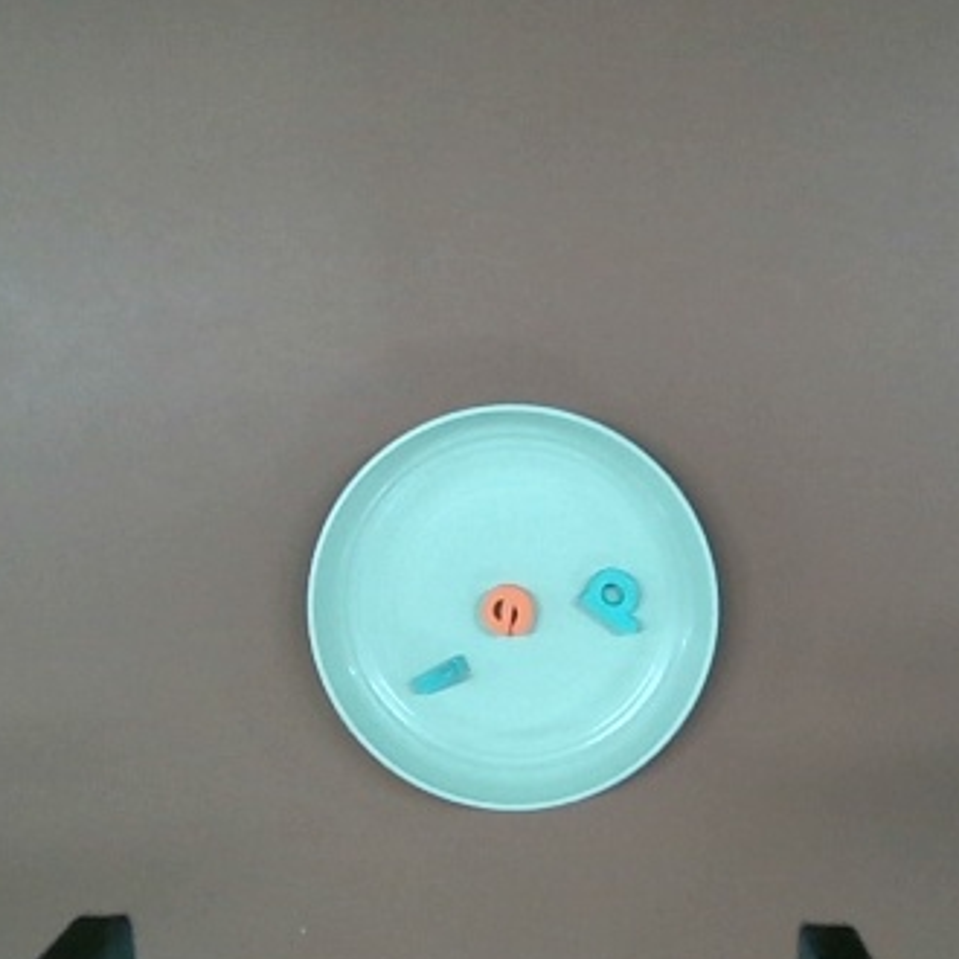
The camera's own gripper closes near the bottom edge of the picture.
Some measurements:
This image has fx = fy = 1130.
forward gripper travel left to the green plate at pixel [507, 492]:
16 in
